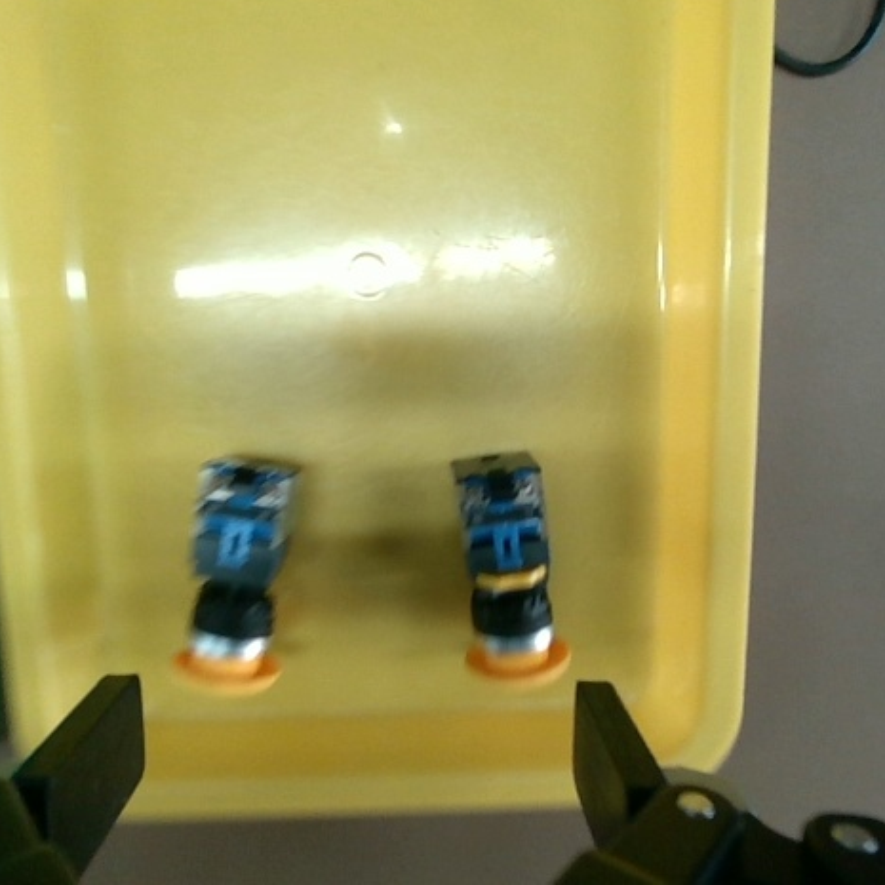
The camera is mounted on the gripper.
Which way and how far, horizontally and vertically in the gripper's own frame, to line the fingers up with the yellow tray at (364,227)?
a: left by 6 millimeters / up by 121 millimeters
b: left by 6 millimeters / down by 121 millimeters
a

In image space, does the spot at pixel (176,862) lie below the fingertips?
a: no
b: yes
b

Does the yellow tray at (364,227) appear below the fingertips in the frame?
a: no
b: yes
a

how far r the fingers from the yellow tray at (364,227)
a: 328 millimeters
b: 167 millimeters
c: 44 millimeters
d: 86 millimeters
b

